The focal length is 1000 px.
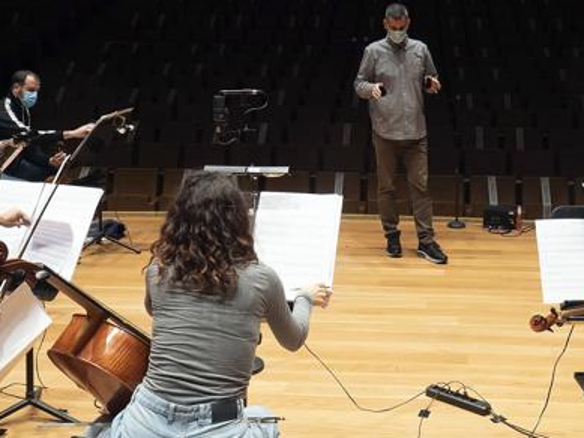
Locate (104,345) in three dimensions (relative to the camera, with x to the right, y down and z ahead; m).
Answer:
(-0.58, 0.40, 3.20)

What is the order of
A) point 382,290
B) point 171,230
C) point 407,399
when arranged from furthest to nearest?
point 382,290 > point 407,399 > point 171,230

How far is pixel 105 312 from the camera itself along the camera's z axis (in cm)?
321

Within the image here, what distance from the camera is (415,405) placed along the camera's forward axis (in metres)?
4.41

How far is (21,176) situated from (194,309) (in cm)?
453

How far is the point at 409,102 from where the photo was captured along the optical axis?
6.61 m

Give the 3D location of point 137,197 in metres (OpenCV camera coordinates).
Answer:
(-1.30, -0.19, 8.57)

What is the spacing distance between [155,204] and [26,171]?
5.70 ft

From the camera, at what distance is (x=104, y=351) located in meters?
3.19

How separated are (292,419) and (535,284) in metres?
2.51

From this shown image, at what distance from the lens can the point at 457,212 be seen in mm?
8063

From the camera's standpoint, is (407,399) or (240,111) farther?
(240,111)

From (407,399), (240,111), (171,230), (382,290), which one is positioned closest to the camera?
(171,230)

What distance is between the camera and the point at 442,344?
203 inches

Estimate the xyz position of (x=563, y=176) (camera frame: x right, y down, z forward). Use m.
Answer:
(2.28, -0.36, 8.19)

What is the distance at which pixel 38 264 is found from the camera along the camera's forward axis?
3.44m

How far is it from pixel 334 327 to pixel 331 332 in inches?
2.7

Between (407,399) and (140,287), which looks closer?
(407,399)

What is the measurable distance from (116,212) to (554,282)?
5.66 metres

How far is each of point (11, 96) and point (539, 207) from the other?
4.22m

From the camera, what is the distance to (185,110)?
9.26m

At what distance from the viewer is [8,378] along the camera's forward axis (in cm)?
478

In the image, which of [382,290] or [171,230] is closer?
[171,230]
